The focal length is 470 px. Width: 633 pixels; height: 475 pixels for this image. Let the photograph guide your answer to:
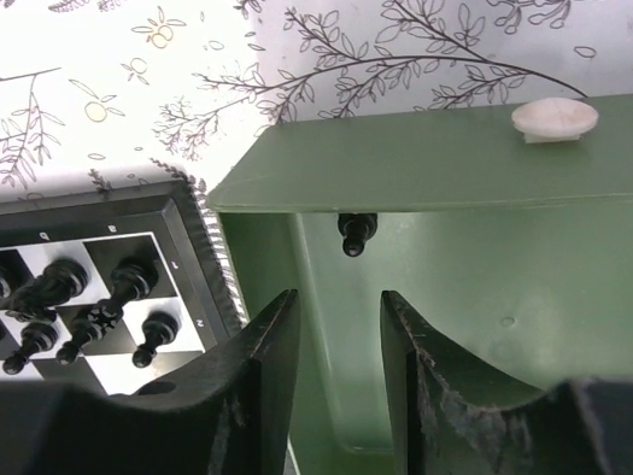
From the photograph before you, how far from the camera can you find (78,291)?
20.5 cm

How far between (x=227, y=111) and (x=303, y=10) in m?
0.04

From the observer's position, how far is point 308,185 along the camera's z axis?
12.3cm

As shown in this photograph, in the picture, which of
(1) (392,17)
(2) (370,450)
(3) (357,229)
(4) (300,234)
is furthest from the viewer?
(2) (370,450)

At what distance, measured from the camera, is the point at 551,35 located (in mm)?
145

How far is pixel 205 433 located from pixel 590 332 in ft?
0.64

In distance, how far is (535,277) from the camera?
190 mm

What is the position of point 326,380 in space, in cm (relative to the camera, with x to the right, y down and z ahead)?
(0.5, 7.2, 23.8)

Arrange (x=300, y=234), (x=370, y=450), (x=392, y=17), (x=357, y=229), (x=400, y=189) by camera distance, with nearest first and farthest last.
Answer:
(x=400, y=189), (x=392, y=17), (x=357, y=229), (x=300, y=234), (x=370, y=450)

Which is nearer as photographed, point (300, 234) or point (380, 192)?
point (380, 192)

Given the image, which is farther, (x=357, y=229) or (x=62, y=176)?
(x=62, y=176)

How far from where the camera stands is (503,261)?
0.19m

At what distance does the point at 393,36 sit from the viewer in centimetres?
15.3

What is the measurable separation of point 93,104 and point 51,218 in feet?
0.16

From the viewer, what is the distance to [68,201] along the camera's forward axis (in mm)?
195

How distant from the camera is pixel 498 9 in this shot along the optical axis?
0.472ft

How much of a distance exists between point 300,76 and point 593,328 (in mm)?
162

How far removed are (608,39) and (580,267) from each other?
86 millimetres

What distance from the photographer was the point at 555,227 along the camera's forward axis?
0.580 ft

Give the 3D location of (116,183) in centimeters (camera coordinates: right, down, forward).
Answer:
(-8.3, -2.2, 20.0)

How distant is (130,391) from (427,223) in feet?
0.57

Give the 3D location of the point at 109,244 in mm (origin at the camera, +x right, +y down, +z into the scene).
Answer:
(-84, 3, 196)

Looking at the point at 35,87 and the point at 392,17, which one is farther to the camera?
the point at 35,87
